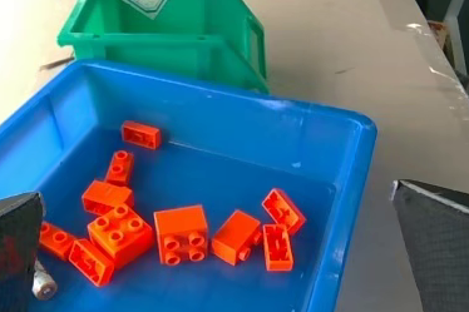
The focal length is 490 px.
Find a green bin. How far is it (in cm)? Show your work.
Location: (112, 20)
Edge pixels: (75, 6), (264, 41)
Span in pixels = √((264 − 75)² + (41 − 6)²) = 192 px
Actual span ≈ 16.3 cm
Depth = focal length × actual span ÷ span in pixels = 490 × 16.3 ÷ 192 = 41.6 cm
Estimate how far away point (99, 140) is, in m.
0.379
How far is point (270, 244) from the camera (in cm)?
29.3
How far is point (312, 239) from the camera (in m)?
0.301
